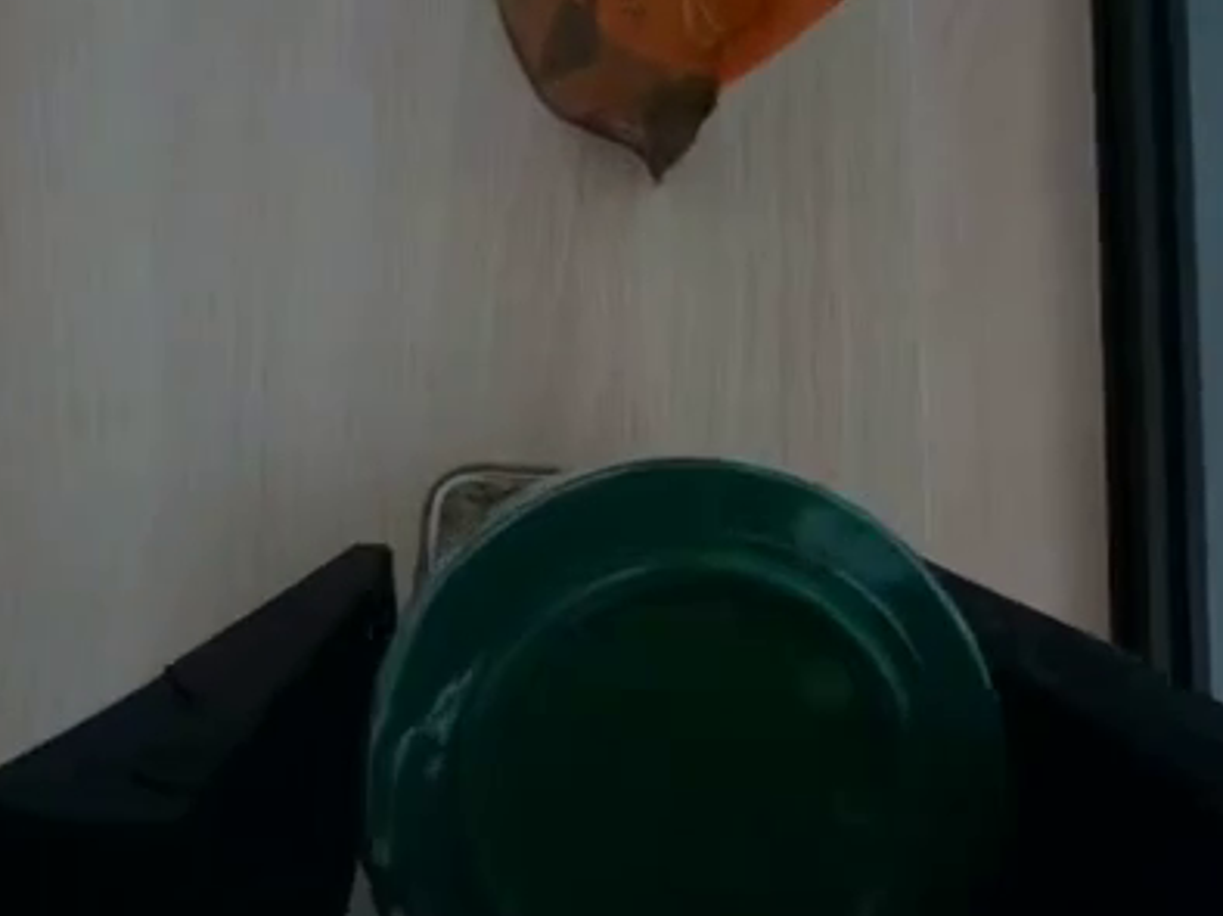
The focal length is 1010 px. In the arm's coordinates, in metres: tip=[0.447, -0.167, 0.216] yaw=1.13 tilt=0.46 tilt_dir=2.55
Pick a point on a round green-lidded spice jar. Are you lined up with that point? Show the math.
Round green-lidded spice jar: pixel (684, 715)
Spot straight below the gripper: (628, 580)
Error right in the picture ≈ -0.003 m
Error up in the picture ≈ -0.007 m
Picture right, in the arm's axes = (cos(yaw), sin(yaw)) = (cos(1.13), sin(1.13)) = (0.427, 0.904)
Picture up, in the arm's axes = (-sin(yaw), cos(yaw)) = (-0.904, 0.427)
Move = error right · picture right + error up · picture up = -0.003 · (0.427, 0.904) + (-0.007) · (-0.904, 0.427) = (0.005, -0.006) m
Goal = tip + move = (0.447, -0.167) + (0.005, -0.006) = (0.452, -0.173) m
Length of the move = √(0.005² + (-0.006)²) = 0.008 m
Lined up (within 0.02 m)? 0.008 < 0.02, so yes
